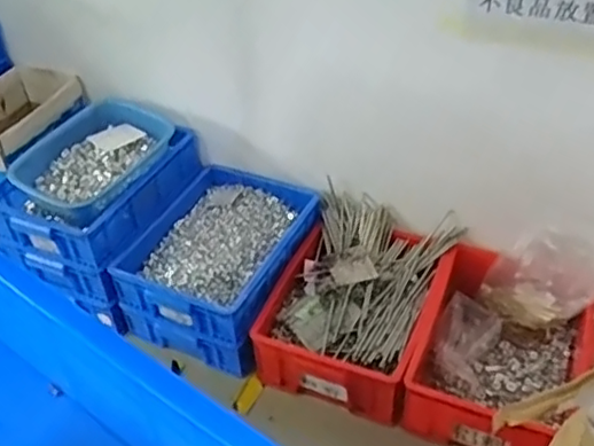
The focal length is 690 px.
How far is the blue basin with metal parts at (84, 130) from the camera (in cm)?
159.5
